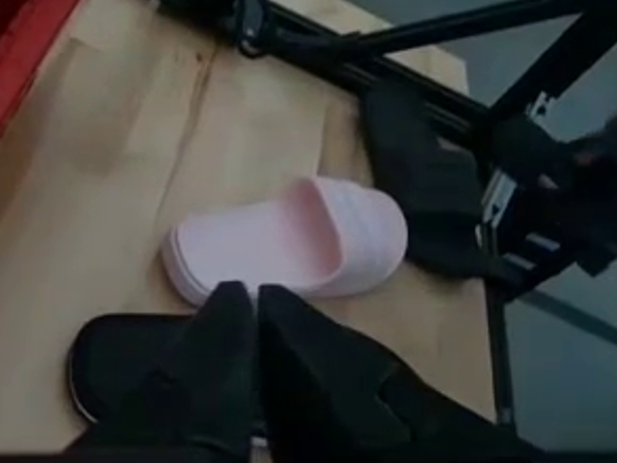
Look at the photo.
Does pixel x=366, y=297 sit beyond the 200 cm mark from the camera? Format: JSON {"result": false}
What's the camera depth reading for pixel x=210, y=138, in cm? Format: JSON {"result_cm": 65.3}
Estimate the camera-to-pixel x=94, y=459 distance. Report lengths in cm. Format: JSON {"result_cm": 3.4}
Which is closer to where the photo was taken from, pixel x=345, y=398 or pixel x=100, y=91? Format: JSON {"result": "pixel x=345, y=398"}
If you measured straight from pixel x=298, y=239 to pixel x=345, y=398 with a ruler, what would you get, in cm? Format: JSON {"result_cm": 52.0}
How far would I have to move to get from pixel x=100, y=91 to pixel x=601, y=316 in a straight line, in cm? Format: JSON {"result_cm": 215.4}
